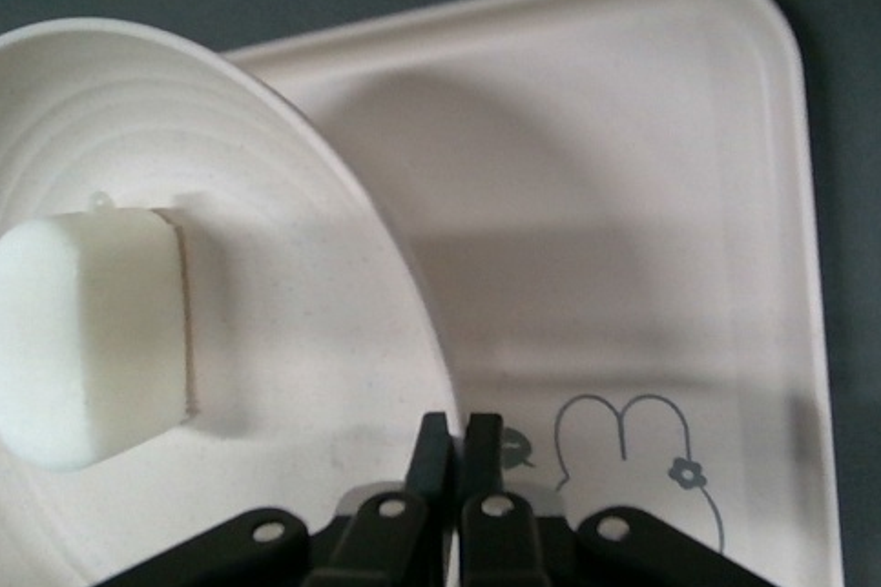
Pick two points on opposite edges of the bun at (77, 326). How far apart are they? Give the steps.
True size ≈ 5.9 cm
Edges: (71, 212), (86, 466)
Size in pixels = sqrt((86 - 71)^2 + (466 - 212)^2) = 254 px
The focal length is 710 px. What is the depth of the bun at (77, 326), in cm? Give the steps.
Depth = focal length * true size / size in pixels = 710 * 5.9 / 254 = 16.5 cm
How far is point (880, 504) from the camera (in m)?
0.192
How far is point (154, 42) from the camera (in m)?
0.166
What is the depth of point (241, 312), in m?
0.189
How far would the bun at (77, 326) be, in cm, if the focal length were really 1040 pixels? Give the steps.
Depth = focal length * true size / size in pixels = 1040 * 5.9 / 254 = 24.2 cm
